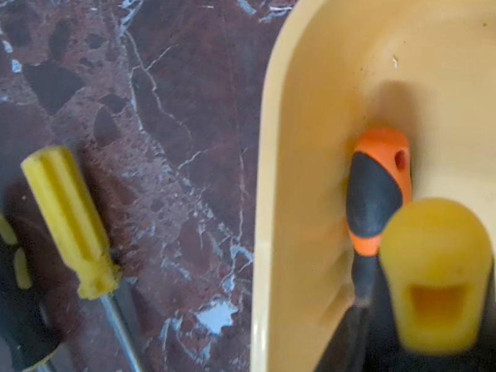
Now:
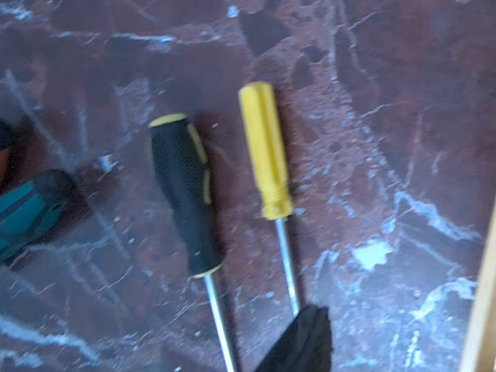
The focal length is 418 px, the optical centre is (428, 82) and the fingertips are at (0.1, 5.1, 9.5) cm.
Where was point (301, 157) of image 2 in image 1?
[122, 221]
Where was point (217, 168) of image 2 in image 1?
[35, 245]
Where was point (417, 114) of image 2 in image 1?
[238, 157]
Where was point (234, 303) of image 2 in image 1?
out of view
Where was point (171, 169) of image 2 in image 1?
out of view
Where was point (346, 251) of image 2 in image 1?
[189, 316]
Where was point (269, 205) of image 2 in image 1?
[85, 284]
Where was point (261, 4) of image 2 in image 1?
[45, 53]
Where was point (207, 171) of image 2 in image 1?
[20, 252]
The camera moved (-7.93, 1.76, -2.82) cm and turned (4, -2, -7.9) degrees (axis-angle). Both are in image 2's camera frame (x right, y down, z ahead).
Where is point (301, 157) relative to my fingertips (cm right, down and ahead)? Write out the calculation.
In image 1: (122, 221)
Lens distortion: small
With the camera's turn undone = (122, 221) rotated by (-4, 2, 7.9) degrees = (119, 207)
Disparity in x = 119 - 301 = -182 px
Pixels from centre = 119 - 428 = -309 px
Depth = (focal length · move right - pixels from centre · move ahead) / disparity = (418 · (-7.93) - (-309) · (-2.82)) / (-182) = (-3314.74 - 871.38) / (-182) = -4186.12 / (-182) = 23.0 cm
Right of the camera ≈ -7.0 cm
Down from the camera ≈ 3.8 cm
From the fingertips = (right, down, depth) - fingertips = (-7.0, 3.8, 23.0) - (0.1, 5.1, 9.5) = (-7.1, -1.3, 13.5) cm
Would the fingertips close on that exact spot? no
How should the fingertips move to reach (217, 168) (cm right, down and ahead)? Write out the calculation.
In image 1: (35, 245)
Lens distortion: small
With the camera's turn undone = (35, 245) rotated by (-4, 2, 7.9) degrees = (32, 219)
Disparity in x = 32 - 217 = -185 px
Pixels from centre = 32 - 428 = -396 px
Depth = (focal length · move right - pixels from centre · move ahead) / disparity = (418 · (-7.93) - (-396) · (-2.82)) / (-185) = (-3314.74 - 1116.72) / (-185) = -4431.46 / (-185) = 24.0 cm
Right of the camera ≈ -12.2 cm
Down from the camera ≈ 4.5 cm
From the fingertips = (right, down, depth) - fingertips = (-12.2, 4.5, 24.0) - (0.1, 5.1, 9.5) = (-12.3, -0.6, 14.5) cm
Would the fingertips close on that exact spot? no
